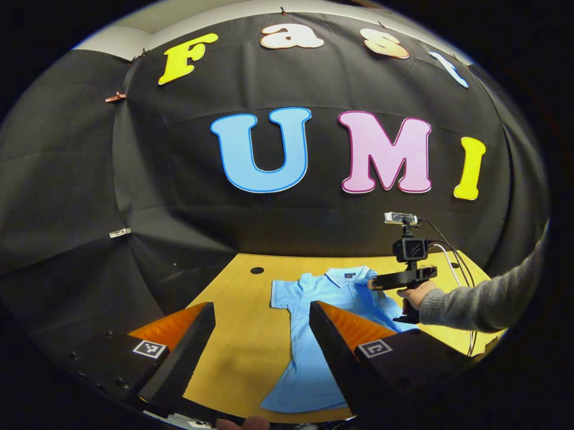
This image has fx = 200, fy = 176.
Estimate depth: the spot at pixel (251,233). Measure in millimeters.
741 millimetres
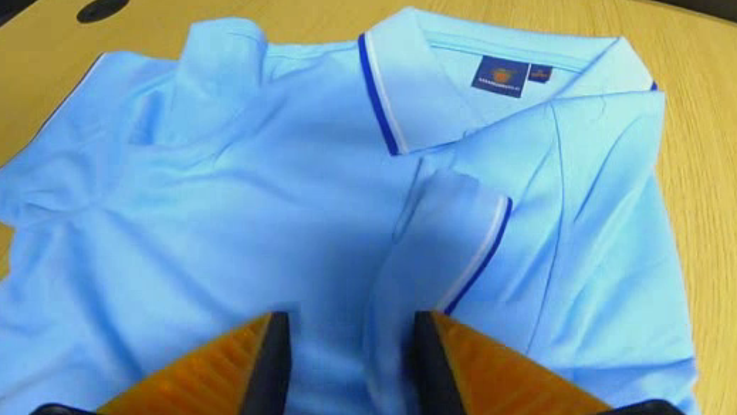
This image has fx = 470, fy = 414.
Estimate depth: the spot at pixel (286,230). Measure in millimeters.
190 millimetres
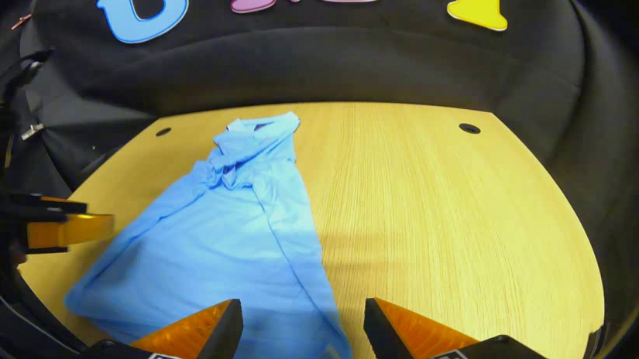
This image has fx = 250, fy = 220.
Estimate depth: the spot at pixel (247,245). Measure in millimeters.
271 millimetres
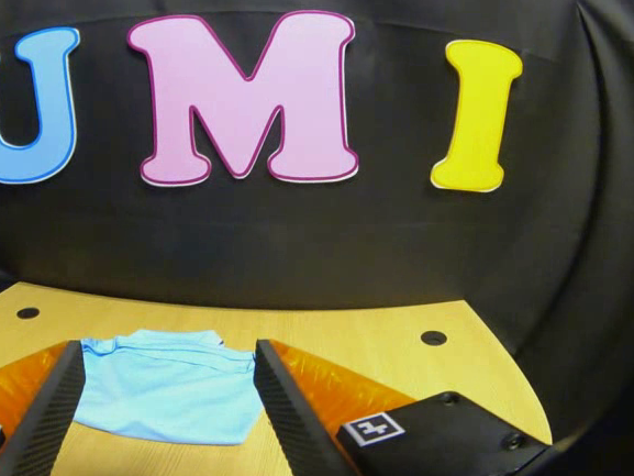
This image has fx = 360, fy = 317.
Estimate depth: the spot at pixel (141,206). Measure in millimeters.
540 millimetres
